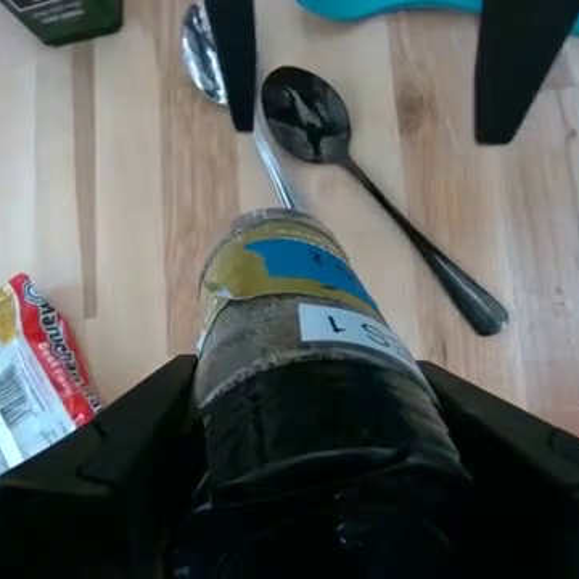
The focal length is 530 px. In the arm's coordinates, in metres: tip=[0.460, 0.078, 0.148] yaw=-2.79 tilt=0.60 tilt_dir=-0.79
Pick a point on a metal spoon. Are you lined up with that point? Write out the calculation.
Metal spoon: at (197, 37)
Where the gripper would land if lowered vertically: (306, 381)
Offset right in the picture ≈ -0.081 m
Offset up in the picture ≈ 0.188 m
Picture right, in the arm's axes = (cos(yaw), sin(yaw)) = (cos(-2.79), sin(-2.79)) = (-0.939, -0.344)
Picture up, in the arm's axes = (-sin(yaw), cos(yaw)) = (0.344, -0.939)
Move = offset right × picture right + offset up × picture up = -0.081 × (-0.939, -0.344) + 0.188 × (0.344, -0.939) = (0.141, -0.149) m
New position = tip + move = (0.460, 0.078) + (0.141, -0.149) = (0.601, -0.071) m
Distance to move = √(0.141² + (-0.149)²) = 0.205 m
Lined up (within 0.02 m)? 0.205 ≥ 0.02, so no
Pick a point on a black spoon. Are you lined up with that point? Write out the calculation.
Black spoon: at (304, 105)
Where the gripper would land if lowered vertically: (306, 381)
Offset right in the picture ≈ -0.022 m
Offset up in the picture ≈ 0.139 m
Picture right, in the arm's axes = (cos(yaw), sin(yaw)) = (cos(-2.79), sin(-2.79)) = (-0.939, -0.344)
Picture up, in the arm's axes = (-sin(yaw), cos(yaw)) = (0.344, -0.939)
Move = offset right × picture right + offset up × picture up = -0.022 × (-0.939, -0.344) + 0.139 × (0.344, -0.939) = (0.068, -0.123) m
New position = tip + move = (0.460, 0.078) + (0.068, -0.123) = (0.528, -0.045) m
Distance to move = √(0.068² + (-0.123)²) = 0.141 m
Lined up (within 0.02 m)? 0.141 ≥ 0.02, so no
